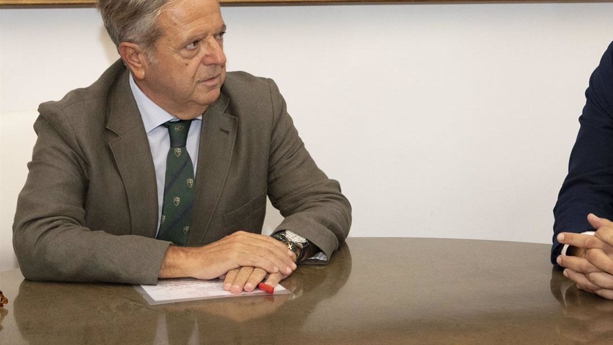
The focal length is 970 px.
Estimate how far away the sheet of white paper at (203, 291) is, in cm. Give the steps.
Opposite edges: (143, 296), (282, 285)
True size ≈ 29.7 cm
Apparent size = sqrt((282 - 143)^2 + (296 - 285)^2) = 139 px
Distance from the camera = focal length * true size / apparent size = 970 * 29.7 / 139 = 207.3 cm
